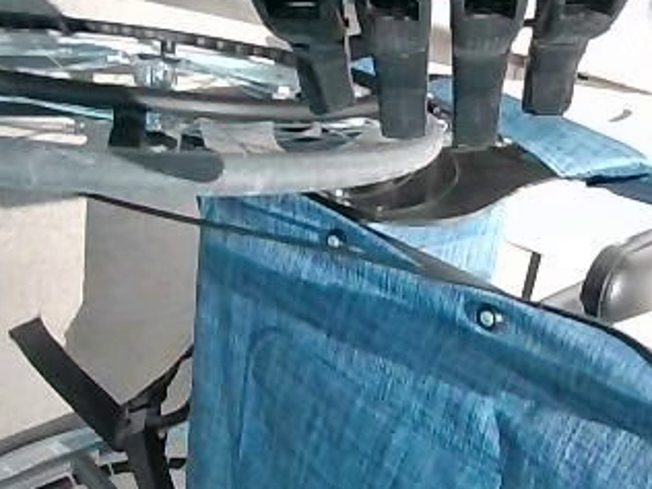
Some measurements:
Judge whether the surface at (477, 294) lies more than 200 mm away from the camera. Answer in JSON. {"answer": true}
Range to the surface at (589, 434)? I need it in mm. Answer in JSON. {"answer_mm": 331}
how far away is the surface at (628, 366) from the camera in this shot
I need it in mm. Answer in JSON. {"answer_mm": 315}
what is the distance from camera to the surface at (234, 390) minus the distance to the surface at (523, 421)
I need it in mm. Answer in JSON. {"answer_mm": 194}
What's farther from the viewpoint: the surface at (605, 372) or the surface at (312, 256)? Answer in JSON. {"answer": "surface at (312, 256)"}
